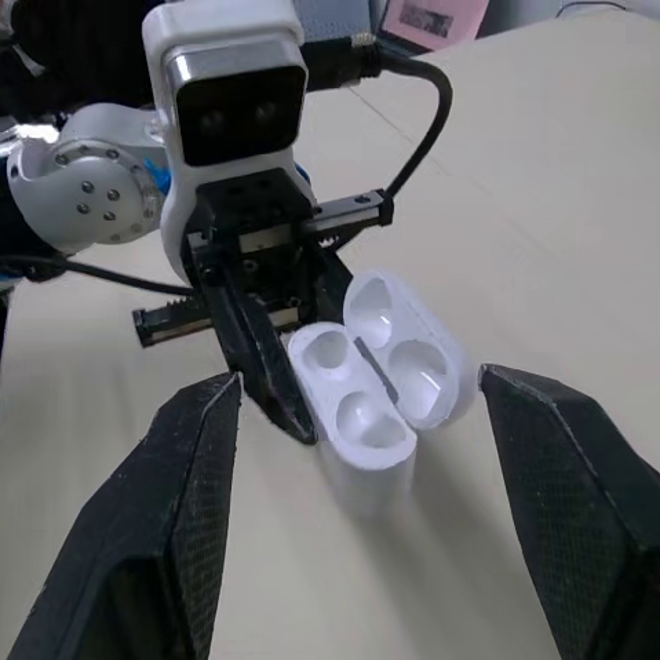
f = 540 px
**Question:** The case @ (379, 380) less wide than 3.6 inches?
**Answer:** Yes

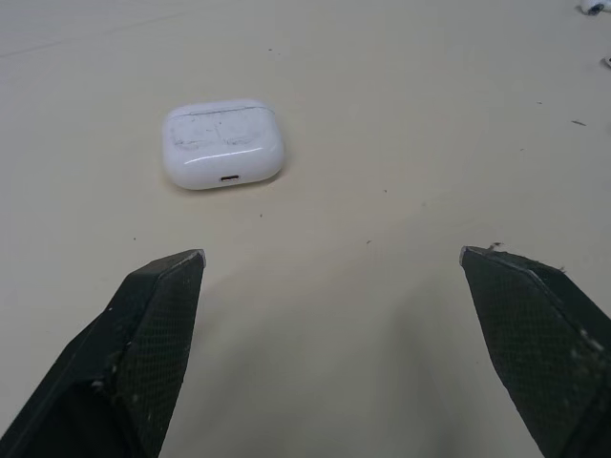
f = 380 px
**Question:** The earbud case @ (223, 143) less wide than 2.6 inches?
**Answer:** Yes

